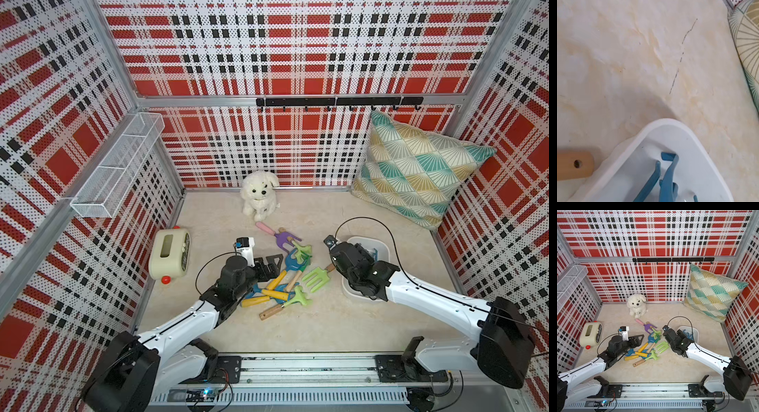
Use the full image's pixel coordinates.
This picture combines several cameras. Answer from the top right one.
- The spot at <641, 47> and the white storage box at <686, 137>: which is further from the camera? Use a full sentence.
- As for the spot at <641, 47> and the white storage box at <686, 137>, the farther away is the spot at <641, 47>.
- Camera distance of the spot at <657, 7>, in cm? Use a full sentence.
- The camera is separated from the spot at <657, 7> by 35 cm.
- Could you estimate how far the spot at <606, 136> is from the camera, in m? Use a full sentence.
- Relative to the camera, the spot at <606, 136> sits at a depth of 0.25 m.
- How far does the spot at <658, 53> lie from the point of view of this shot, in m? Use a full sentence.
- The spot at <658, 53> is at a depth of 0.33 m.
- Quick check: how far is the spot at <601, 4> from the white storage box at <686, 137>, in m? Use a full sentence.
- The vector from the spot at <601, 4> to the white storage box at <686, 137> has a length of 0.17 m.
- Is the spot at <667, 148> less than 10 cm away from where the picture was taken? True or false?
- False.
